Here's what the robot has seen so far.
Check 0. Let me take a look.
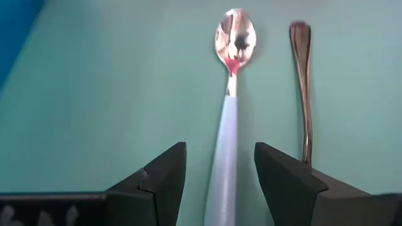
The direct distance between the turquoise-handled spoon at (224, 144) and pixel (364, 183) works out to 85 mm.
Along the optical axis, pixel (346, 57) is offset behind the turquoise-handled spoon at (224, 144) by 32 mm.
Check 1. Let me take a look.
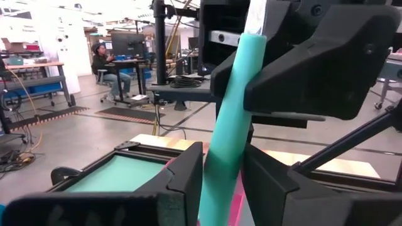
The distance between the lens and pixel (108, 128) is 3253 mm.
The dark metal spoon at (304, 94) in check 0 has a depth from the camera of 134 mm.
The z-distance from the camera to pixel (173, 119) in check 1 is 3582 mm.
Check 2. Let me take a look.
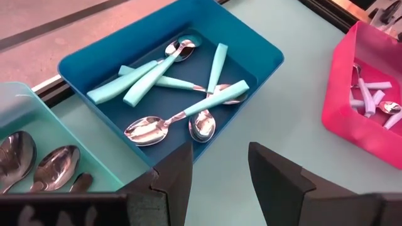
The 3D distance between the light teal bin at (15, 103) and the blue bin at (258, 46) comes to 331 mm.
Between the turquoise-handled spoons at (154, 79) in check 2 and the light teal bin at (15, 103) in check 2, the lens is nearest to the light teal bin.
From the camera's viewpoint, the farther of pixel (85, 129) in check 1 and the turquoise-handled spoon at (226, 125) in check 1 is pixel (85, 129) in check 1.
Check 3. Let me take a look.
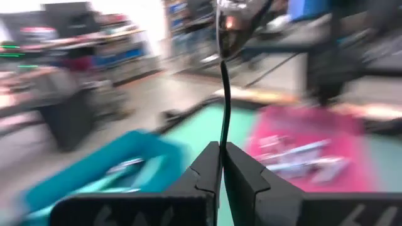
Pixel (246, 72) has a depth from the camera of 3744 mm.
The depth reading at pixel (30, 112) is 2004 mm.
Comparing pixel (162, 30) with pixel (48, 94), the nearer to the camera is pixel (48, 94).
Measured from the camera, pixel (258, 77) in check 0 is 140 mm away.
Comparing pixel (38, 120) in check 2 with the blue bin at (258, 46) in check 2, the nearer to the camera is pixel (38, 120) in check 2.
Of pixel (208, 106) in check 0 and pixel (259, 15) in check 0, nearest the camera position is pixel (208, 106) in check 0.
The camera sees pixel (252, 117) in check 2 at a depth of 328 mm.
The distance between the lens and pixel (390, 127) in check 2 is 378 mm.
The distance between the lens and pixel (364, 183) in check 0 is 118 mm.
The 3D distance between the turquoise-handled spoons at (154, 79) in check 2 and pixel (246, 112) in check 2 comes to 153 mm.
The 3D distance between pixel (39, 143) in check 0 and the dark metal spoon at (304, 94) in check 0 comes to 168 mm.
